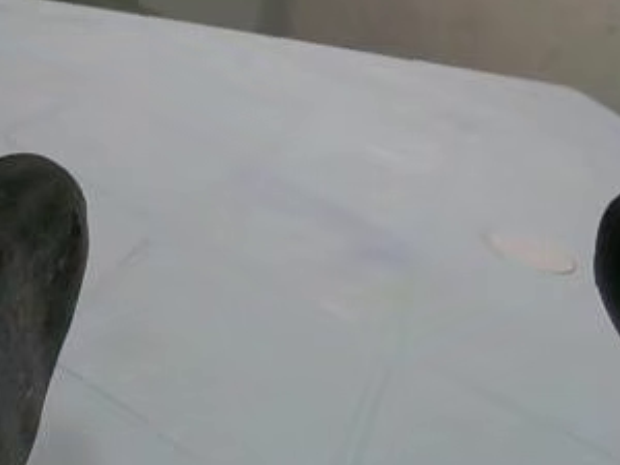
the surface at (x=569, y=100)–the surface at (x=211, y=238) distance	25.7 in
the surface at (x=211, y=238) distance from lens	15.9 in
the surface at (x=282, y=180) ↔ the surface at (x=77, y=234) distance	15.6 in
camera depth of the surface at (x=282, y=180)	19.5 in
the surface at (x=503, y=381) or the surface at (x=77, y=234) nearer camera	the surface at (x=77, y=234)
